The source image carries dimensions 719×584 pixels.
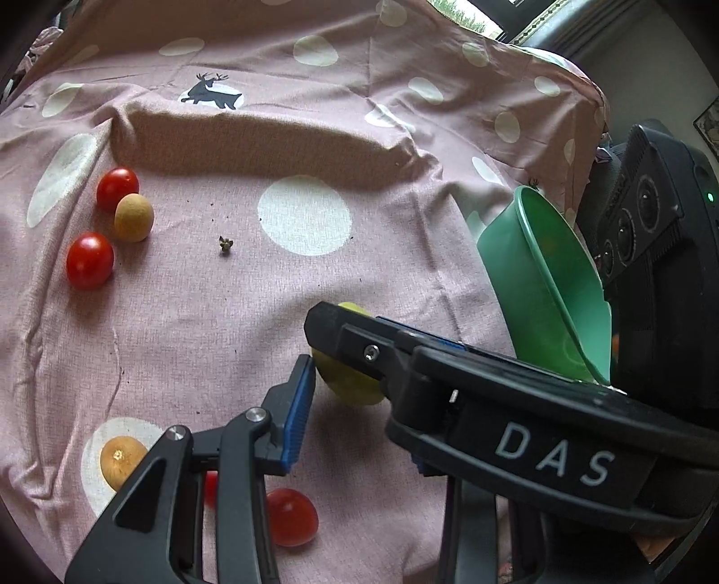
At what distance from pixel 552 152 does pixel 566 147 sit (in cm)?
5.6

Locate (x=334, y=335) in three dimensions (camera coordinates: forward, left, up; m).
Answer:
(0.095, 0.009, -0.015)

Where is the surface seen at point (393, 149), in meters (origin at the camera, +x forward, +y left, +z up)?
(0.209, -0.028, 0.121)

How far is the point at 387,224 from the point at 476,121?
393mm

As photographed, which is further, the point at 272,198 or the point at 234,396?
the point at 272,198

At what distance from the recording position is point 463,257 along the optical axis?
7.60 inches

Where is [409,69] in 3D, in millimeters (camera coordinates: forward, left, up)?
(343, -82, 376)

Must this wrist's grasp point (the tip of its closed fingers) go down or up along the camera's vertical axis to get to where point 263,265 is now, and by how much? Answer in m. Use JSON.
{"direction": "up", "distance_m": 0.051}

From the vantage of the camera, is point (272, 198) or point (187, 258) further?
point (272, 198)

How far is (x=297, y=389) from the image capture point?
0.092m

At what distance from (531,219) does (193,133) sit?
0.321 m

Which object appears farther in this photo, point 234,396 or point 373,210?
point 373,210

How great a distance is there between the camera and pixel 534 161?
43.9 cm

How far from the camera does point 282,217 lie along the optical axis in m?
0.170

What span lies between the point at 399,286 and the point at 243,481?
0.506ft

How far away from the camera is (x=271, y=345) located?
5.22 inches

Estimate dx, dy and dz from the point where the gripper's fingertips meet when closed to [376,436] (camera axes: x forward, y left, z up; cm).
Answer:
(0.3, -0.9, -4.2)

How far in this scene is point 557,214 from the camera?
0.808 feet

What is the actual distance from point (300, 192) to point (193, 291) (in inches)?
4.09

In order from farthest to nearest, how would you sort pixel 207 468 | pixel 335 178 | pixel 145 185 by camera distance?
pixel 335 178, pixel 145 185, pixel 207 468

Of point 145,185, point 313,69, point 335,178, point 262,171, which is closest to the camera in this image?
point 145,185

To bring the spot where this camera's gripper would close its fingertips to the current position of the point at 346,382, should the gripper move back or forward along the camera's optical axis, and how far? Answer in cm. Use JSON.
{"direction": "back", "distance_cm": 2.5}

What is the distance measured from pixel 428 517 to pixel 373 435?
0.203ft

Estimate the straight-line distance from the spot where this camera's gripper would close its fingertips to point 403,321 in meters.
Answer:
0.053

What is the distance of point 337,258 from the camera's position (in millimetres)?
175

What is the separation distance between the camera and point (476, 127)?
0.413 metres

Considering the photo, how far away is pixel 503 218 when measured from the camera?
7.87 inches
